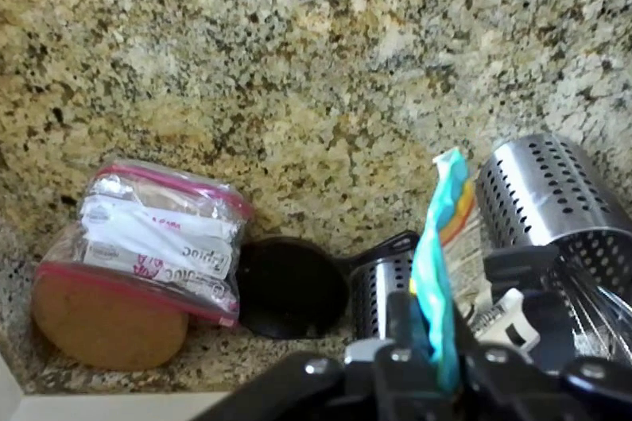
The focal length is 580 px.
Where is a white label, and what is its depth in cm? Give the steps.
Pixel: (180, 241)
Opposite edges: (86, 229), (232, 259)
Span in the image = sqrt((232 - 86)^2 + (259 - 229)^2) = 149 px
True span: about 15.1 cm
Distance = focal length * true span / span in the image = 580 * 15.1 / 149 = 58.8 cm
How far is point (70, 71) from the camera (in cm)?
58.1
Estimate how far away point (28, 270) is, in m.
0.730
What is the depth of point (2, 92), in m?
0.599
